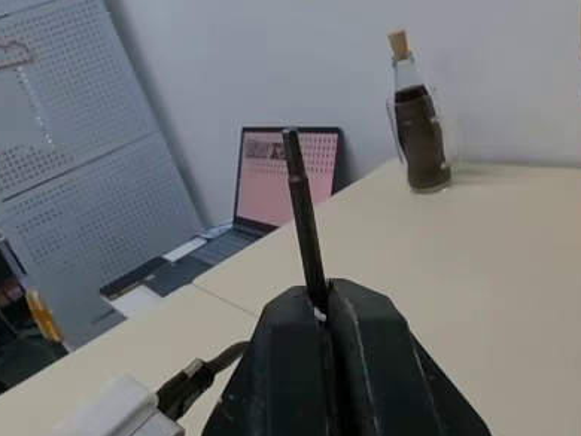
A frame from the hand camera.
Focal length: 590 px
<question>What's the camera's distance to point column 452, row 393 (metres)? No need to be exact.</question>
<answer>Looks like 0.07 metres.</answer>
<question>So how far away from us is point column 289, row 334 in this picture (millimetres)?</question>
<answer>Depth: 73 millimetres.</answer>
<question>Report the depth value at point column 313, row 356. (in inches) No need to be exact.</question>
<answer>Its depth is about 3 inches.</answer>
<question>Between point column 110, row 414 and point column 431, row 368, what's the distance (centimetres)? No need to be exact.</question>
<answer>The distance is about 11 centimetres.</answer>
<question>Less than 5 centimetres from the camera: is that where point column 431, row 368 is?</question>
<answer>Nope.</answer>
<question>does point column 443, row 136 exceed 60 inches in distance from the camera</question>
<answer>Nope.</answer>
